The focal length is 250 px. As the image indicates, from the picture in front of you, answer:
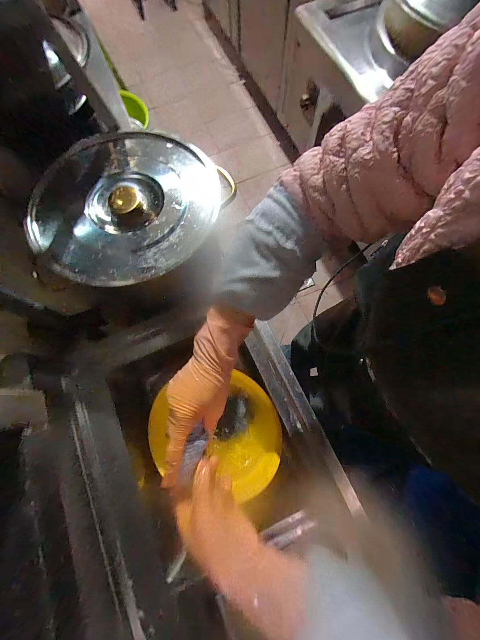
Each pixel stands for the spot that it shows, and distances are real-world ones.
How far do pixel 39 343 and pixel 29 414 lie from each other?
5.36 inches

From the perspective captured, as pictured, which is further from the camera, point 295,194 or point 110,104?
point 110,104

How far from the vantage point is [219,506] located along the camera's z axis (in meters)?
0.310

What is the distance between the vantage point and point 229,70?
1950 millimetres

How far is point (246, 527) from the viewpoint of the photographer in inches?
11.73

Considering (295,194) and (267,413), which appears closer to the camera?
(295,194)

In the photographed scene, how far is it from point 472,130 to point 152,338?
0.562 meters

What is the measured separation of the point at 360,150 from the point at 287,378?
424 mm

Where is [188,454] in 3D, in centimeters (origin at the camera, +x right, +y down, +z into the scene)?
(-6.3, 16.3, 30.7)

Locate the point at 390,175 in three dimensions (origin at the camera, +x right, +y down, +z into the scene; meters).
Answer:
(0.119, -0.114, 0.200)

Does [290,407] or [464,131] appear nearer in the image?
[464,131]

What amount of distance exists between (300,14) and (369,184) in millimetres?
1240

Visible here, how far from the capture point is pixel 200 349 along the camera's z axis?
323 mm

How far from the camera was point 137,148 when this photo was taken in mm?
540

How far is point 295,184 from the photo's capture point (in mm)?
269

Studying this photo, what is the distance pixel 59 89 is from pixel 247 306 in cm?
56.4

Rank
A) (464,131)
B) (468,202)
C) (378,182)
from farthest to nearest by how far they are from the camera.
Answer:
(378,182) > (464,131) > (468,202)

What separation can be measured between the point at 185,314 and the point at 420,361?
1.887 feet

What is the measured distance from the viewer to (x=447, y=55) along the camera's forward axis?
151mm

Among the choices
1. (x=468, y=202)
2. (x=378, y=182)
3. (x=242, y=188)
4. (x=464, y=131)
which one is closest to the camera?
(x=468, y=202)

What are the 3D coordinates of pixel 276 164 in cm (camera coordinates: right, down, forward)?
(27.8, -118.5, 193.1)

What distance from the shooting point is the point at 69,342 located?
0.554m

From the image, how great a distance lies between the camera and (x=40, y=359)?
1.679 ft
